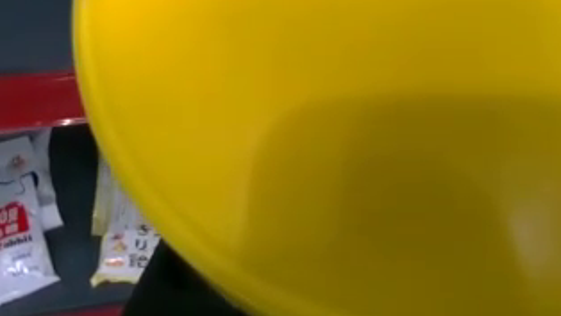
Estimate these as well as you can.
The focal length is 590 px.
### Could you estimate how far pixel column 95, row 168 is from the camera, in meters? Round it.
~0.83 m

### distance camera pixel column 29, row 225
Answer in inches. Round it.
~29 in

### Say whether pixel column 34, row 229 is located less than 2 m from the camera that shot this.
yes

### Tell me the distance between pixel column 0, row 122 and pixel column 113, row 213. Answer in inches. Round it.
~15 in

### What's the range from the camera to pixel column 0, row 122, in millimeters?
~409 mm

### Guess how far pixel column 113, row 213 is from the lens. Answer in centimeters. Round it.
~77 cm

